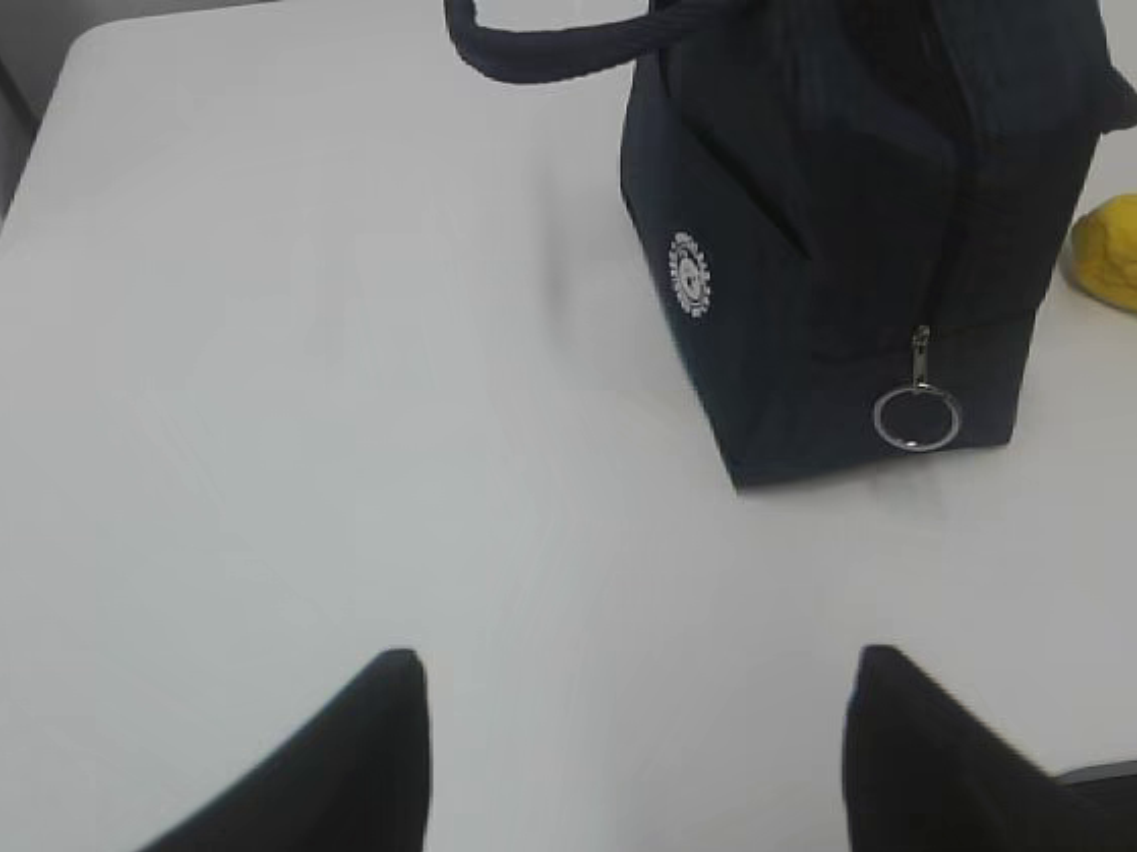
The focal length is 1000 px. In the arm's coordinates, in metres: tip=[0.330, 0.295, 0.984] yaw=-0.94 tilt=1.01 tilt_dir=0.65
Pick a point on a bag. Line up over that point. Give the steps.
Bag: at (853, 173)
Spot straight below the gripper: below the picture
Error right in the picture ≈ 0.065 m
Error up in the picture ≈ 0.205 m
Picture right, in the arm's axes = (cos(yaw), sin(yaw)) = (cos(-0.94), sin(-0.94)) = (0.590, -0.808)
Picture up, in the arm's axes = (-sin(yaw), cos(yaw)) = (0.808, 0.590)
Move = error right × picture right + error up × picture up = 0.065 × (0.590, -0.808) + 0.205 × (0.808, 0.590) = (0.204, 0.068) m
Goal = tip + move = (0.330, 0.295) + (0.204, 0.068) = (0.534, 0.363) m
Distance to move = √(0.204² + 0.068²) = 0.215 m
Lined up already (within 0.02 m)? 0.215 ≥ 0.02, so no
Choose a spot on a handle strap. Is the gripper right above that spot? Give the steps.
Handle strap: at (505, 55)
Spot straight below the gripper: below the picture
Error right in the picture ≈ -0.043 m
Error up in the picture ≈ 0.257 m
Picture right, in the arm's axes = (cos(yaw), sin(yaw)) = (cos(-0.94), sin(-0.94)) = (0.590, -0.808)
Picture up, in the arm's axes = (-sin(yaw), cos(yaw)) = (0.808, 0.590)
Move = error right × picture right + error up × picture up = -0.043 × (0.590, -0.808) + 0.257 × (0.808, 0.590) = (0.182, 0.186) m
Goal = tip + move = (0.330, 0.295) + (0.182, 0.186) = (0.512, 0.481) m
Distance to move = √(0.182² + 0.186²) = 0.260 m
Lined up (within 0.02 m)? 0.260 ≥ 0.02, so no
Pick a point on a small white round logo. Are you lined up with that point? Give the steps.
Small white round logo: at (690, 275)
Spot straight below the gripper: below the picture
Error right in the picture ≈ 0.021 m
Error up in the picture ≈ 0.262 m
Picture right, in the arm's axes = (cos(yaw), sin(yaw)) = (cos(-0.94), sin(-0.94)) = (0.590, -0.808)
Picture up, in the arm's axes = (-sin(yaw), cos(yaw)) = (0.808, 0.590)
Move = error right × picture right + error up × picture up = 0.021 × (0.590, -0.808) + 0.262 × (0.808, 0.590) = (0.224, 0.138) m
Goal = tip + move = (0.330, 0.295) + (0.224, 0.138) = (0.554, 0.433) m
Distance to move = √(0.224² + 0.138²) = 0.263 m
Lined up (within 0.02 m)? 0.263 ≥ 0.02, so no
